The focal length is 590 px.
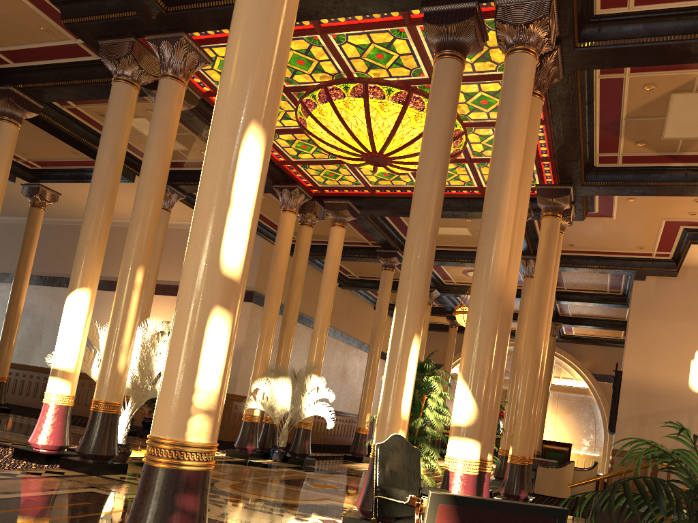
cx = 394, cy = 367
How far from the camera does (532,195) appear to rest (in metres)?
12.1

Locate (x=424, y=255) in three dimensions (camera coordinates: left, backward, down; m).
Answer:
(-0.30, -6.49, -1.22)

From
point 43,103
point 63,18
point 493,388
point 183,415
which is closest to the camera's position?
point 183,415

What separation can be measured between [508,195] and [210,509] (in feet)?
14.9

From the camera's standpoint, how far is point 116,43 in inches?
324

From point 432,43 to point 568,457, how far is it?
19432 mm

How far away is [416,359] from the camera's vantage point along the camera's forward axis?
21.2 ft

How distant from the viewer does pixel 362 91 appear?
8890 mm

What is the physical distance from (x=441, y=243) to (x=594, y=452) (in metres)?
14.4

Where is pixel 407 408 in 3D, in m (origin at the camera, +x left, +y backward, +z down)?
(-0.13, -6.38, 0.44)

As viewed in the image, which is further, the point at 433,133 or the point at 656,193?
the point at 656,193

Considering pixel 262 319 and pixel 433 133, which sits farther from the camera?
pixel 262 319

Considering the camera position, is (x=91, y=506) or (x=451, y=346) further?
(x=451, y=346)

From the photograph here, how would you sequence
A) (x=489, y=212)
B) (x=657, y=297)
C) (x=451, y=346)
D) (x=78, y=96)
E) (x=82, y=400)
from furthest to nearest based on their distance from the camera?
(x=451, y=346)
(x=82, y=400)
(x=657, y=297)
(x=78, y=96)
(x=489, y=212)

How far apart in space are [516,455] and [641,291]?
783 cm

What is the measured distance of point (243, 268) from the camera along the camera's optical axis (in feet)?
10.7

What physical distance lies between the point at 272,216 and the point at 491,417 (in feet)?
36.9

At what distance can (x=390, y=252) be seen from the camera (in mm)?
16401

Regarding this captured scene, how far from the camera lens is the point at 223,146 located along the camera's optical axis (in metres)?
3.22

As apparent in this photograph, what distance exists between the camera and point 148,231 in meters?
7.88

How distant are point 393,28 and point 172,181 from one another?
8053 mm

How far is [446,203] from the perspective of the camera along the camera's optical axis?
12926 mm

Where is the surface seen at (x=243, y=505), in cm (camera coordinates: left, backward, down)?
(171, -676, 158)
